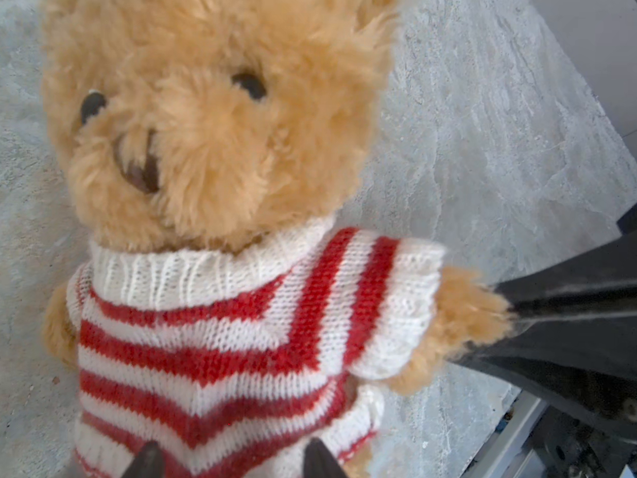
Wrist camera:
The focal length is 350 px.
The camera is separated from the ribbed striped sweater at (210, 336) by 9.5cm.
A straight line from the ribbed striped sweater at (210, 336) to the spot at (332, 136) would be 6.5cm long.
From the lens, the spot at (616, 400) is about 14.2cm away.
